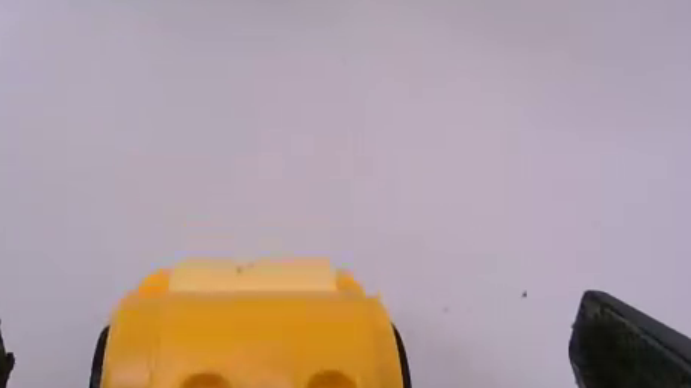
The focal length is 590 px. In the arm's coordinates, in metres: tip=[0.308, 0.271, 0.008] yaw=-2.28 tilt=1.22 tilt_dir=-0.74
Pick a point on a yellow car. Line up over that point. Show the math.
Yellow car: at (252, 369)
Going straight down, the gripper lands at: (288, 329)
Error right in the image ≈ -0.006 m
Error up in the image ≈ -0.007 m
Image right, in the arm's axes = (cos(yaw), sin(yaw)) = (cos(-2.28), sin(-2.28)) = (-0.651, -0.759)
Image up, in the arm's axes = (-sin(yaw), cos(yaw)) = (0.759, -0.651)
Move = error right * image right + error up * image up = -0.006 * (-0.651, -0.759) + (-0.007) * (0.759, -0.651) = (-0.001, 0.009) m
Target = tip + move = (0.308, 0.271) + (-0.001, 0.009) = (0.307, 0.280) m
Length of the move = sqrt((-0.001)^2 + 0.009^2) = 0.009 m
Already lined up (within 0.02 m)? 0.009 < 0.02, so yes
